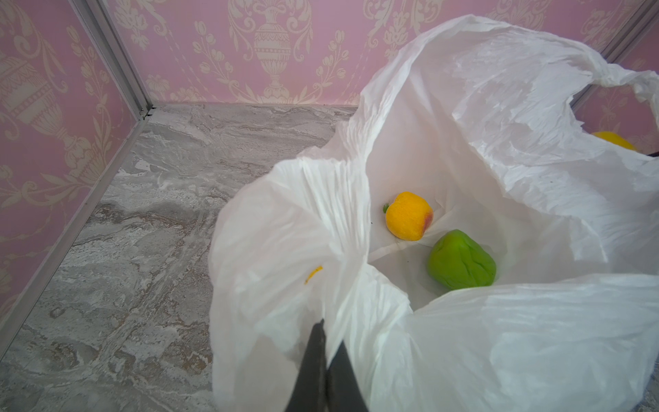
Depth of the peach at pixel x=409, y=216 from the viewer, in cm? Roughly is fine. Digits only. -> 33
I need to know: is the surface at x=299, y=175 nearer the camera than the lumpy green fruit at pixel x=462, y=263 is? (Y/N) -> Y
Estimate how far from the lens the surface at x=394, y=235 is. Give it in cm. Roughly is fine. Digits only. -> 36
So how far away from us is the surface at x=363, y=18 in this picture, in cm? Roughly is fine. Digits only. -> 50
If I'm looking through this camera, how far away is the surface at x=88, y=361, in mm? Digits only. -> 242
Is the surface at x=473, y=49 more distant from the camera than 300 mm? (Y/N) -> N
